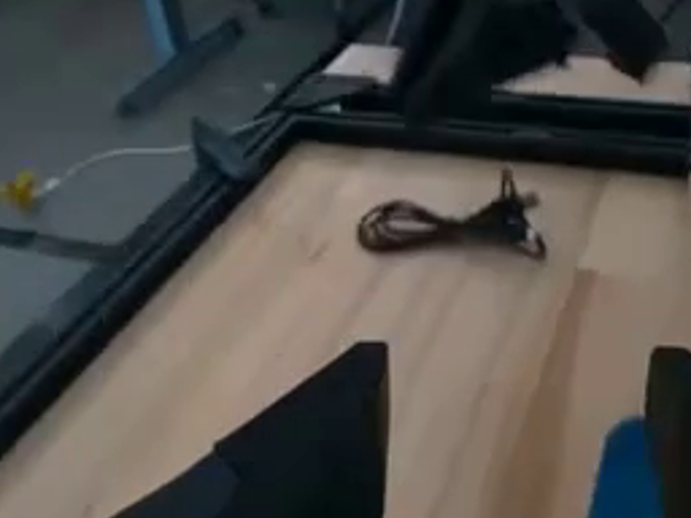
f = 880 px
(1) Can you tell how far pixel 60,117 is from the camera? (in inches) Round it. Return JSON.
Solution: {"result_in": 115}
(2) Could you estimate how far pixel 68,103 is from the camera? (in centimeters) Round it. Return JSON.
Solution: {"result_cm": 300}
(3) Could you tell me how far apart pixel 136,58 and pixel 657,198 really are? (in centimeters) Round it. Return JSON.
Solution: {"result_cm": 294}
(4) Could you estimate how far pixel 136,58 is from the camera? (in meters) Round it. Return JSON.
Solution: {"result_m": 3.25}
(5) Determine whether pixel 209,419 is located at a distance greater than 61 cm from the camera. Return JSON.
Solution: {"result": false}
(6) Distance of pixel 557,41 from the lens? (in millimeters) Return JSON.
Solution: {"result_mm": 375}
